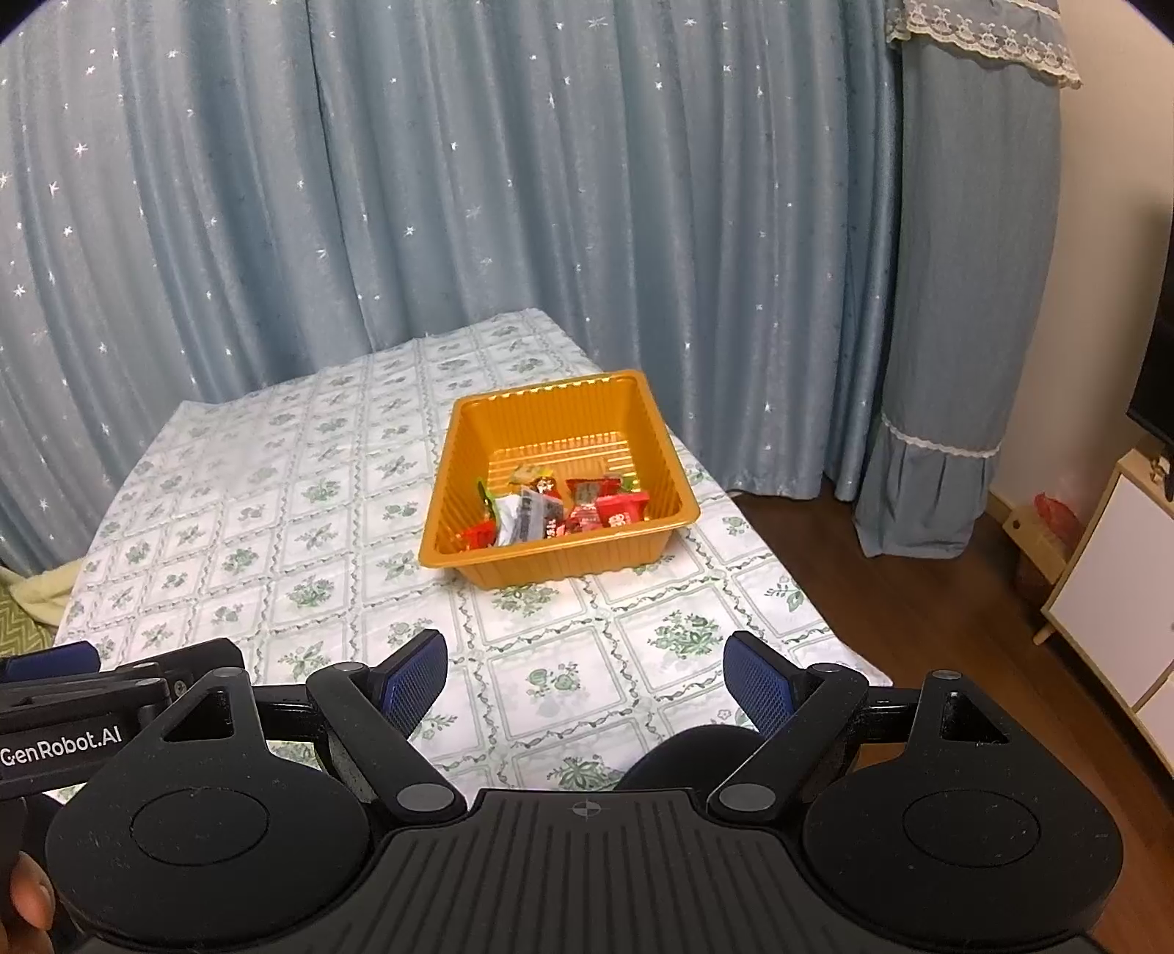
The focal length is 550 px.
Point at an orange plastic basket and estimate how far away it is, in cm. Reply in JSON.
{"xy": [596, 425], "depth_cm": 62.0}
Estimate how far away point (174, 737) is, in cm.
6.1
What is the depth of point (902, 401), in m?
1.190
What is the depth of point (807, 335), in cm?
129.7
